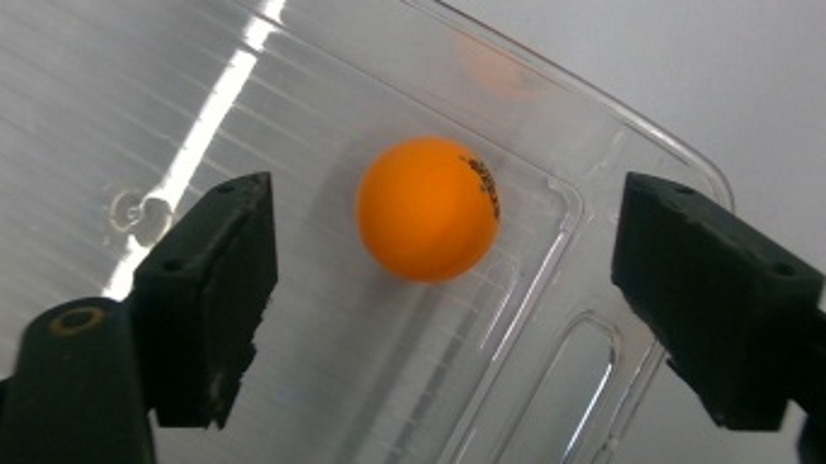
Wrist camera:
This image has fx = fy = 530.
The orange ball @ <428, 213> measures 0.039 m across.
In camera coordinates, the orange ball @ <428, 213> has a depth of 0.135 m.
